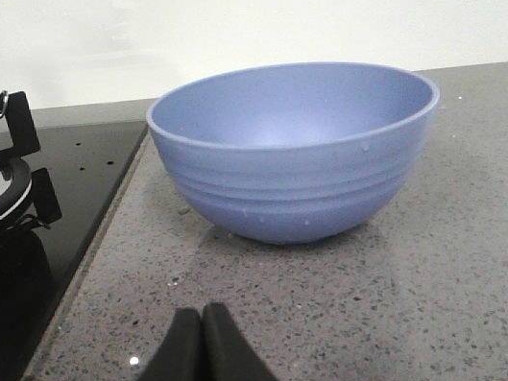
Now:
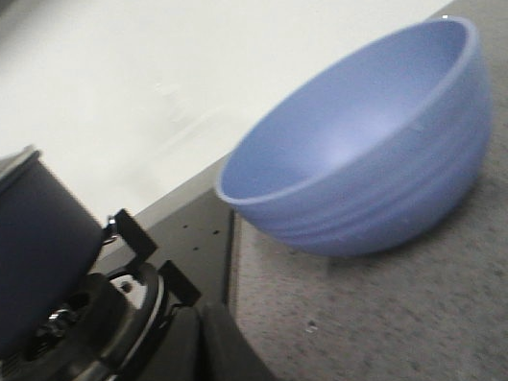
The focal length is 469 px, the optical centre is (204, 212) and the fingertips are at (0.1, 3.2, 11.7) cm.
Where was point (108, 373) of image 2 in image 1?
out of view
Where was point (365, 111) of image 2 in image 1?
[303, 119]
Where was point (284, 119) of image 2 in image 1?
[232, 87]
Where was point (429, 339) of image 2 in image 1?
[278, 329]
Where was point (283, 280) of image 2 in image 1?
[162, 233]
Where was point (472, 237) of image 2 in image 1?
[346, 263]
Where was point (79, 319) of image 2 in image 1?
out of view
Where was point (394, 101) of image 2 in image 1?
[332, 123]
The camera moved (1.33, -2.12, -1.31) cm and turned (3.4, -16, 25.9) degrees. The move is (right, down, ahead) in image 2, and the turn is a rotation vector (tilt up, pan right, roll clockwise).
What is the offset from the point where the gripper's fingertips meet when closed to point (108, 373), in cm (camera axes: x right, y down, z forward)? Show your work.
In image 1: out of view, so can't triangulate
Depth ≈ 31.7 cm
Right of the camera = (x - centre x) · depth / focal length = (108 - 204) · 31.7 / 469 = -6.5 cm
Down from the camera = (y - centre y) · depth / focal length = (373 - 212) · 31.7 / 469 = 10.9 cm
From the fingertips = (right, down, depth) - fingertips = (-6.5, 10.9, 31.7) - (0.1, 3.2, 11.7) = (-6.6, 7.7, 20.0) cm
If I closed now, would that point be between the fingertips? no
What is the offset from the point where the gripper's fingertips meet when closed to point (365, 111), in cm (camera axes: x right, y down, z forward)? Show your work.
In image 1: (303, 119)
Lens distortion: small
Without the rotation = (303, 119) rotated by (-3.4, 16, -25.9) degrees = (394, 73)
Parallax in y = 73 - 111 = -38 px
Pixels from centre = 73 - 212 = -139 px
Depth = (focal length · move down - pixels from centre · move ahead) / parallax = (469 · (-2.12) - (-139) · (-1.31)) / (-38) = (-994.28 - 182.09) / (-38) = -1176.37 / (-38) = 31.0 cm
Right of the camera = (x - centre x) · depth / focal length = (365 - 204) · 31.0 / 469 = 10.6 cm
Down from the camera = (y - centre y) · depth / focal length = (111 - 212) · 31.0 / 469 = -6.7 cm
From the fingertips = (right, down, depth) - fingertips = (10.6, -6.7, 31.0) - (0.1, 3.2, 11.7) = (10.5, -9.9, 19.3) cm
If I closed now, would that point be between the fingertips? no
